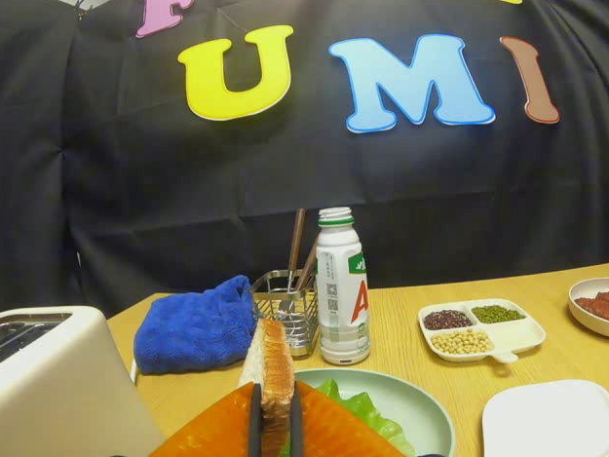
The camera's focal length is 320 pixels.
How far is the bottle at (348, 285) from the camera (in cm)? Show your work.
Physical size ≈ 5.7 cm
Edge pixels: (317, 287), (367, 284)
Size in the image = √((367 − 317)² + (287 − 284)²) = 50 px
Depth = focal length × physical size / size in the image = 320 × 5.7 / 50 = 36.5 cm
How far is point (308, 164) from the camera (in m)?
0.694
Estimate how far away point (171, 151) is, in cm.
76.0
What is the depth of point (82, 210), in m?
0.868
